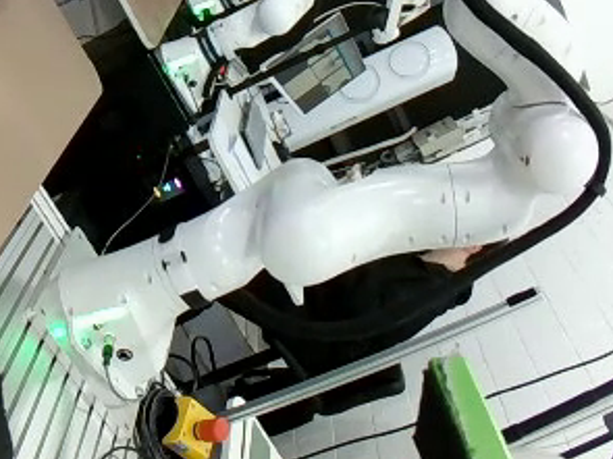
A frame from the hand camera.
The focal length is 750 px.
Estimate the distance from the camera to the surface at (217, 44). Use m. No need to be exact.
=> 2.0
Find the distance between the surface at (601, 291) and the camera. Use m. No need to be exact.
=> 3.4
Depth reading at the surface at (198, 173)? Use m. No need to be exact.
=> 2.1
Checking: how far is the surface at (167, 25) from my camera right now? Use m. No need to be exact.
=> 2.1
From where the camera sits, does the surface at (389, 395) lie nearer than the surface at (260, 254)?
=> no
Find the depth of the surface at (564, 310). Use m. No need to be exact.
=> 3.4
